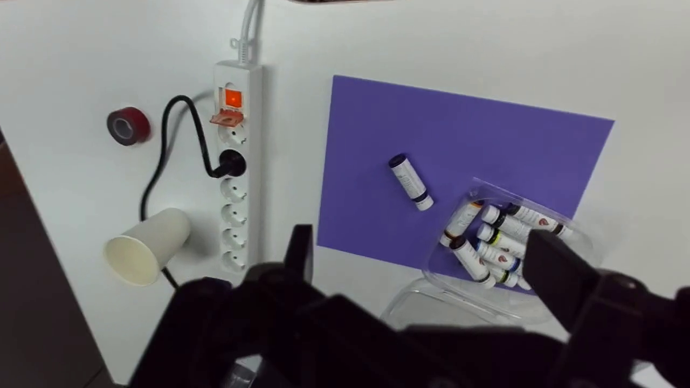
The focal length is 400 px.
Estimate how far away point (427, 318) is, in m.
0.627
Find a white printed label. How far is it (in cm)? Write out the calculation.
Location: (528, 216)
Edges: (518, 211), (554, 228)
Size in the image = √((554 − 518)² + (228 − 211)²) = 40 px
Actual size ≈ 4.9 cm
Distance from the camera = focal length × actual size / size in the image = 400 × 4.9 / 40 = 49.0 cm
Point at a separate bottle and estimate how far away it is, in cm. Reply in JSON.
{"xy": [466, 254], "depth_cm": 50.2}
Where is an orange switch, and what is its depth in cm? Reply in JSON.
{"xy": [233, 96], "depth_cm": 49.7}
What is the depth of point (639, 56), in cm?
41.0
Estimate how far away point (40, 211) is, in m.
0.714
